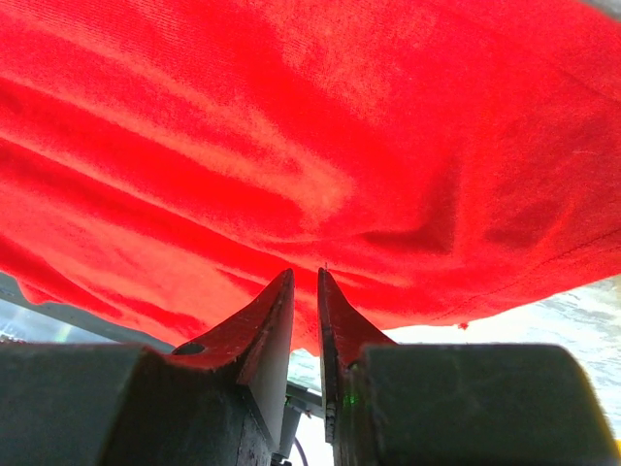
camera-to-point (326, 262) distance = 18 centimeters
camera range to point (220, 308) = 27 centimeters
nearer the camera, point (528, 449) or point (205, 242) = point (528, 449)
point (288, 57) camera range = 11 centimeters
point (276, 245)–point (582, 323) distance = 15 centimeters
